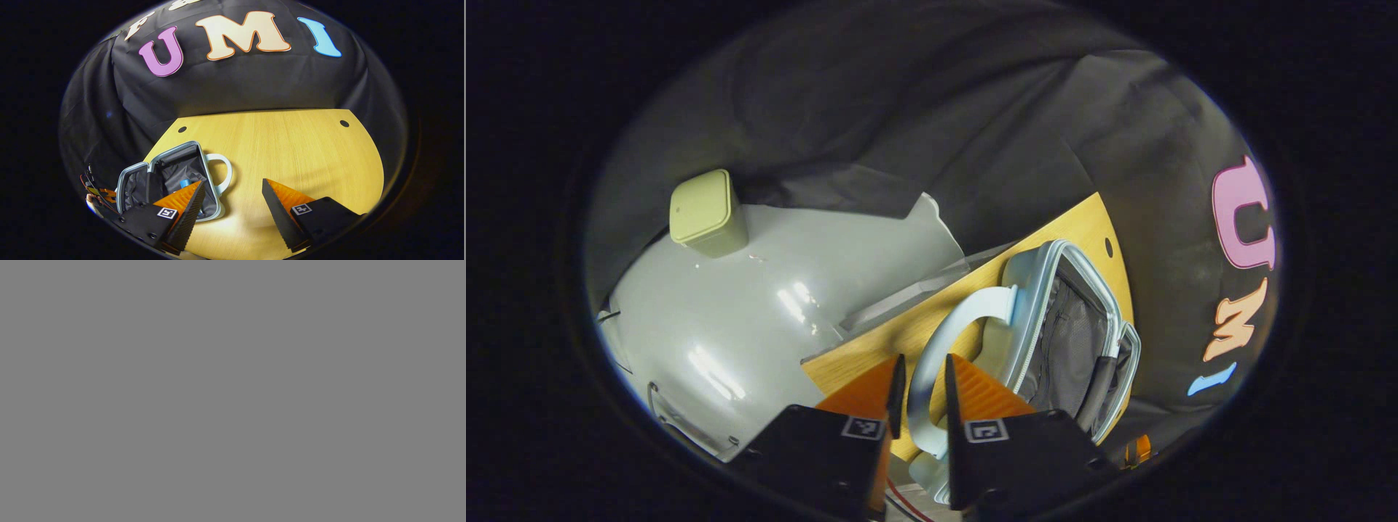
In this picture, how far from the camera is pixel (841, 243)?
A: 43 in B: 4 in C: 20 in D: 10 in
A
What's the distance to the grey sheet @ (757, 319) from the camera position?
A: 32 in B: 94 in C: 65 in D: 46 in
A
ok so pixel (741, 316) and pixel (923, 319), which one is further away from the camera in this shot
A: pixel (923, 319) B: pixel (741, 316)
B
